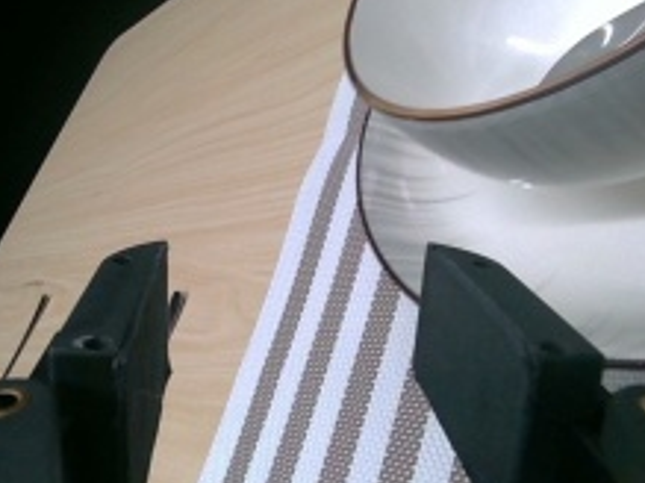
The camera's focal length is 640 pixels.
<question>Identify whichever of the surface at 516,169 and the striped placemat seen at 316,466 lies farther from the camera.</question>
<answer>the striped placemat seen at 316,466</answer>
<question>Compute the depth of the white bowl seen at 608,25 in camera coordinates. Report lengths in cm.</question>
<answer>roughly 19.4 centimetres</answer>
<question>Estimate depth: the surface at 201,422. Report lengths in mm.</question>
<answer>roughly 257 millimetres</answer>
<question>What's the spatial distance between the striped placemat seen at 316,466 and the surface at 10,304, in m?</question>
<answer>roughly 0.402 metres</answer>
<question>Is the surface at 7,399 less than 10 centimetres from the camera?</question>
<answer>yes</answer>
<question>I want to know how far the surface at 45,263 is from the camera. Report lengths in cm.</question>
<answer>roughly 50.1 centimetres</answer>
